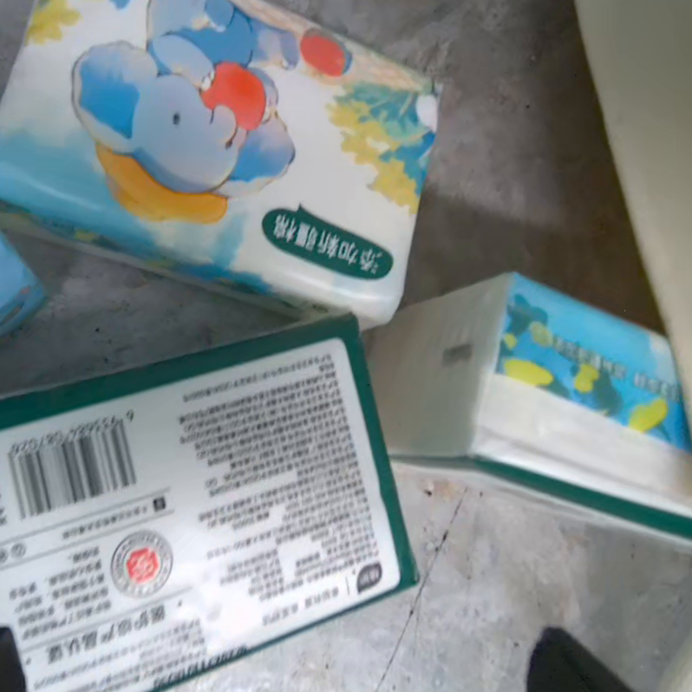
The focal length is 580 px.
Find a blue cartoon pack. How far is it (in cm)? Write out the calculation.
Position in the image: (208, 140)
Endpoints: (14, 60), (419, 202)
Span in the image = sqrt((419 - 14)**2 + (202 - 60)**2) = 429 px
Physical span ~ 13.4 cm
Distance from the camera = focal length * physical span / span in the image = 580 * 13.4 / 429 = 18.1 cm
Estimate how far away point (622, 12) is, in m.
0.224
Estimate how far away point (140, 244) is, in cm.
18.3
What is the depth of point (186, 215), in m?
0.182
